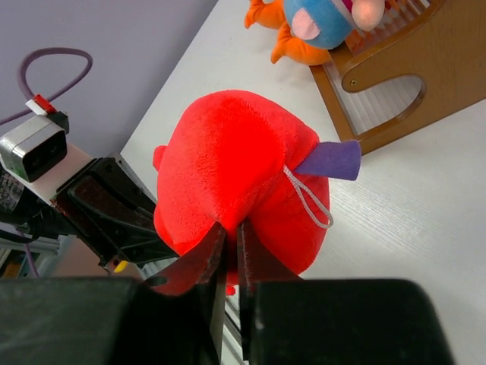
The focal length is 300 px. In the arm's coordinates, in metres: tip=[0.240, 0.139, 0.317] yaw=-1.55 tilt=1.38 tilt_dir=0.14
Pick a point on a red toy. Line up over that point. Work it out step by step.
Red toy: at (240, 159)
Where the gripper would land: (234, 223)
Offset right in the picture ≈ 0.015 m
Offset up in the picture ≈ 0.023 m
Picture right, in the arm's axes = (cos(yaw), sin(yaw)) = (cos(-1.55), sin(-1.55)) = (0.021, -1.000)
Picture up, in the arm's axes = (-sin(yaw), cos(yaw)) = (1.000, 0.021)
Move = offset right × picture right + offset up × picture up = 0.015 × (0.021, -1.000) + 0.023 × (1.000, 0.021) = (0.023, -0.015) m
Goal = tip + move = (0.240, 0.139) + (0.023, -0.015) = (0.263, 0.124) m
Length of the move = √(0.023² + (-0.015)²) = 0.027 m
Already lined up (within 0.02 m)? 0.027 ≥ 0.02, so no
